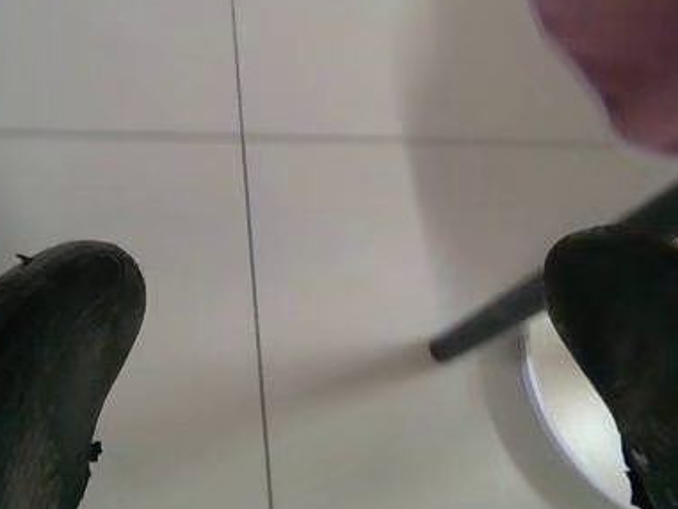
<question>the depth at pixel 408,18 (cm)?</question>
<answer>About 94.3 cm.</answer>
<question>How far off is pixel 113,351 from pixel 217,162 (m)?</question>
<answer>About 0.709 m.</answer>
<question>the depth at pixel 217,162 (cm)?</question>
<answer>About 78.3 cm.</answer>
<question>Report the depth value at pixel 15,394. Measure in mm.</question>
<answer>About 65 mm.</answer>
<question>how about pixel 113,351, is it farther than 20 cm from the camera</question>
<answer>No.</answer>
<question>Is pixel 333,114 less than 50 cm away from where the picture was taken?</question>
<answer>No.</answer>
